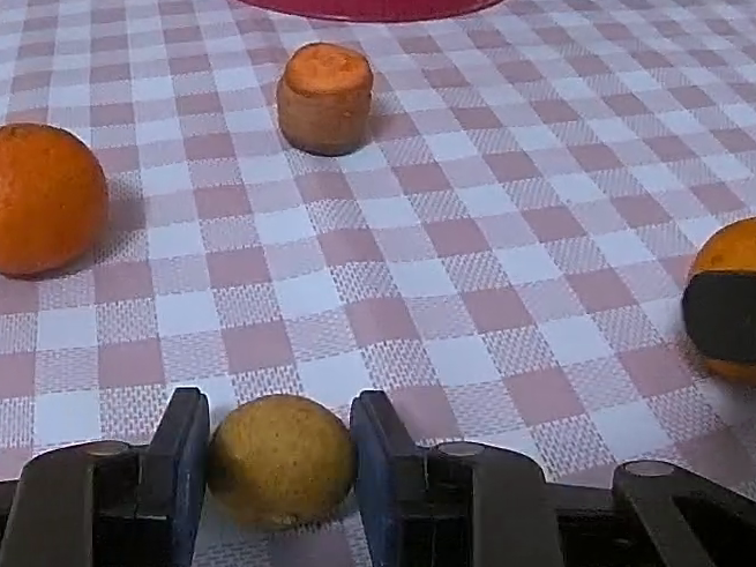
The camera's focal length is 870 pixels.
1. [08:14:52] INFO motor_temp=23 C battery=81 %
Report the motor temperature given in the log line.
23 C
2. I'm about to grab the short orange-topped stub @ x=326, y=97. How wide is it?
2.9 centimeters wide.
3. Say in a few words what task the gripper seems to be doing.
Picking up a small fruit
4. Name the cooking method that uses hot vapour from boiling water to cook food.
Steaming
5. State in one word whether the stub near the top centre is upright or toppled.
Upright
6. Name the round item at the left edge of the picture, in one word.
Orange
